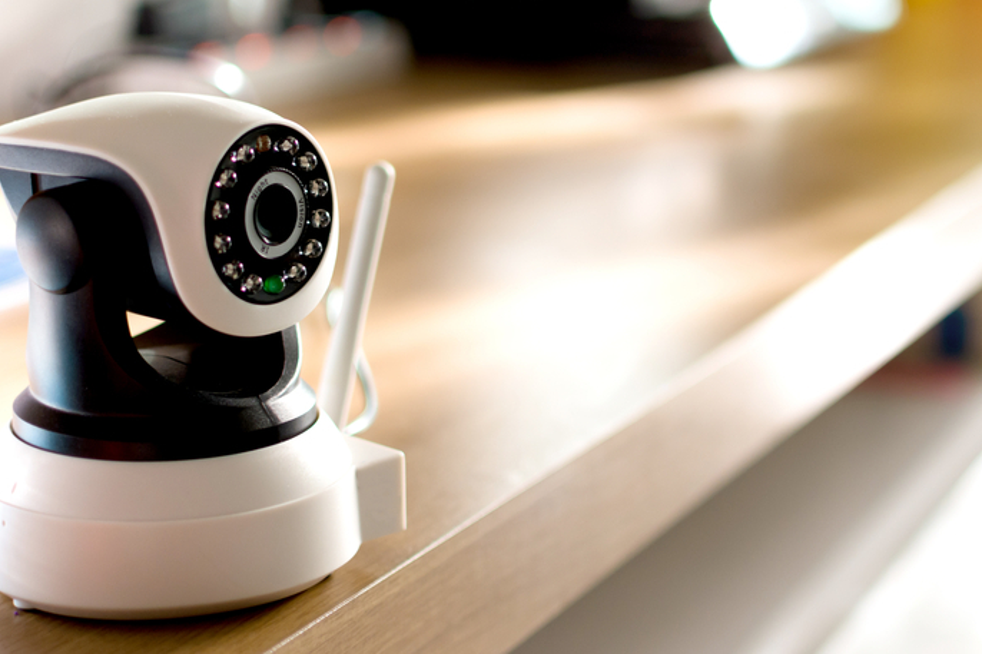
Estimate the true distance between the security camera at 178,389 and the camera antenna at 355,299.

roughly 8 cm

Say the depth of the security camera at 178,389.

roughly 51 cm

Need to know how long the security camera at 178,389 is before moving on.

roughly 12 cm

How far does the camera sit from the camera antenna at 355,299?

roughly 58 cm

